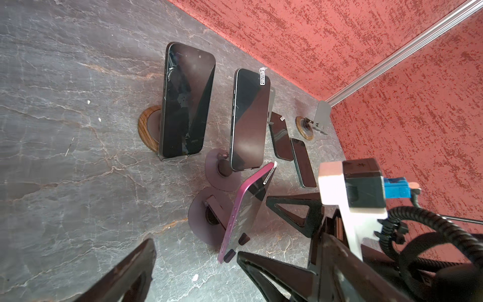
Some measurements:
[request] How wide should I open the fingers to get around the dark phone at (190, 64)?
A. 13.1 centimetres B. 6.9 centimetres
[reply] B.
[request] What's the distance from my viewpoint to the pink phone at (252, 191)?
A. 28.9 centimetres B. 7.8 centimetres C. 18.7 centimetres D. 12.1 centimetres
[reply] C.
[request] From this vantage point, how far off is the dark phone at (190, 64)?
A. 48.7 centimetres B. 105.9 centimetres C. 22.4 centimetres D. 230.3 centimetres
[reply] C.
